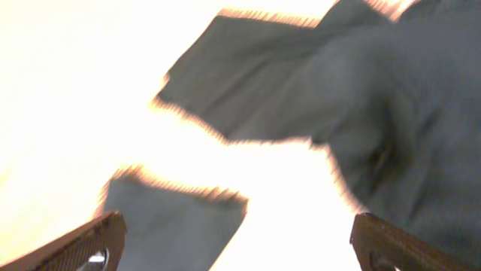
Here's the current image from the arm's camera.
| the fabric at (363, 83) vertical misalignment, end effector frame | 2.2cm up. |
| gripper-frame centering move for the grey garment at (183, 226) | 6.7cm left; 15.2cm down. |
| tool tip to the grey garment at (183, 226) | 22.2cm. |
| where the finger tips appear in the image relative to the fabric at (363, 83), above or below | Below. |
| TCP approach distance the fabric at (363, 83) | 14.8cm. |
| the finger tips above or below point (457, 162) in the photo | Below. |
